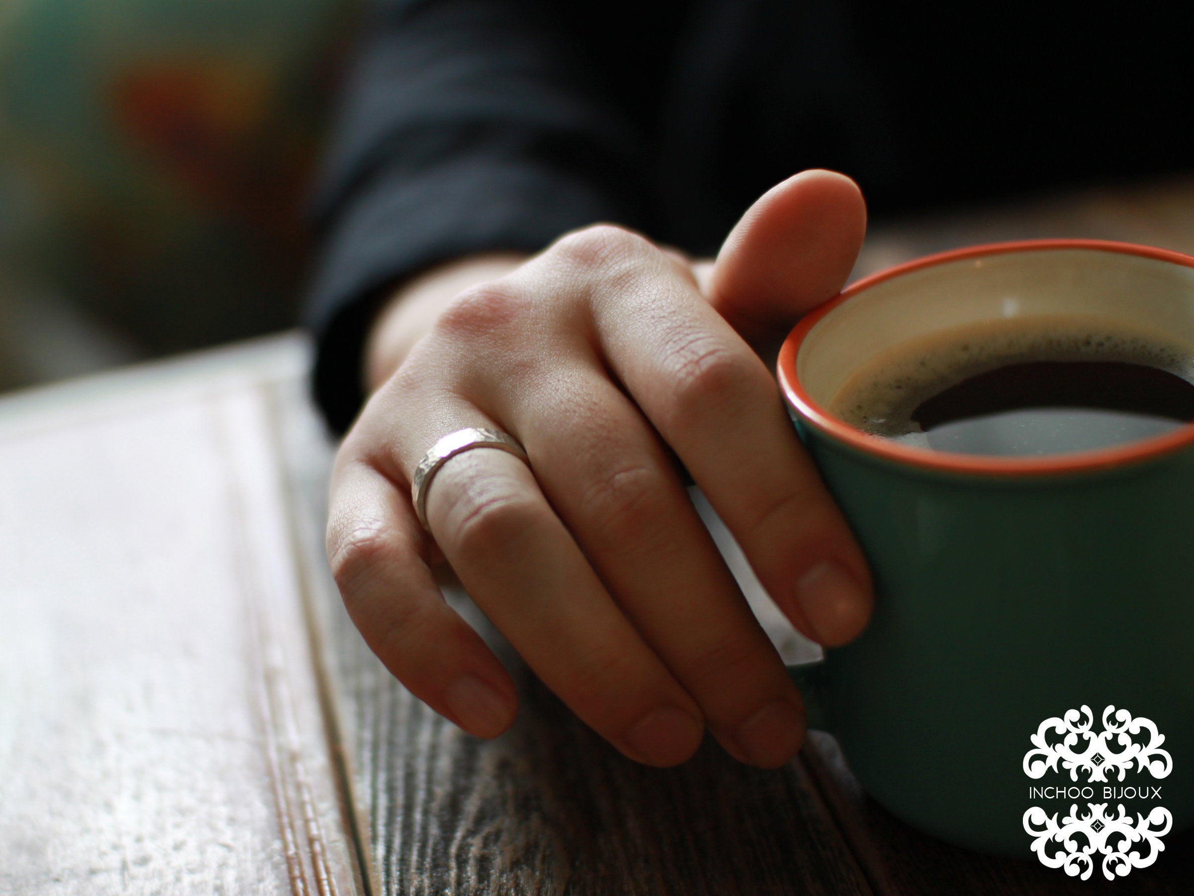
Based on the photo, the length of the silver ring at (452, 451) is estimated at 2 centimetres.
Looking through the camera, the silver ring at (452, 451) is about 26 centimetres away.
